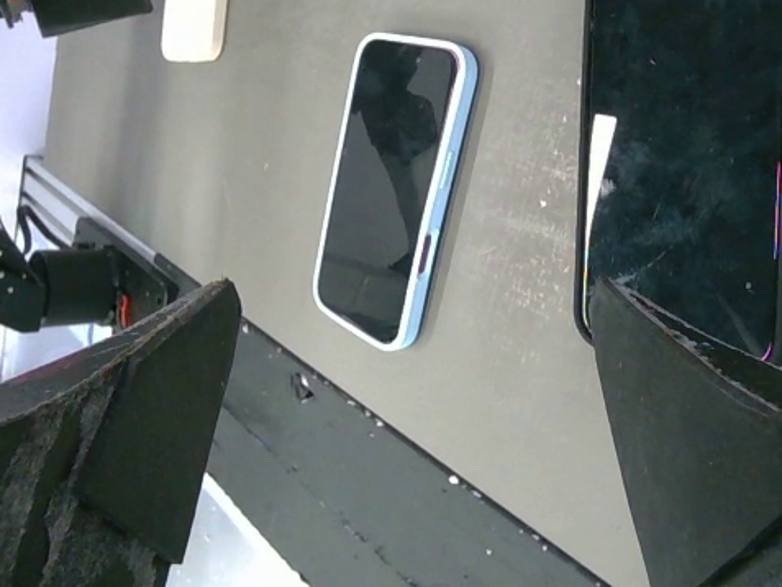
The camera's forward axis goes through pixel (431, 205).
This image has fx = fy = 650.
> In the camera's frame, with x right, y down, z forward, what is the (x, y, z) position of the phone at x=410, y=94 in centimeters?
-1.0, -5.3, 30.7
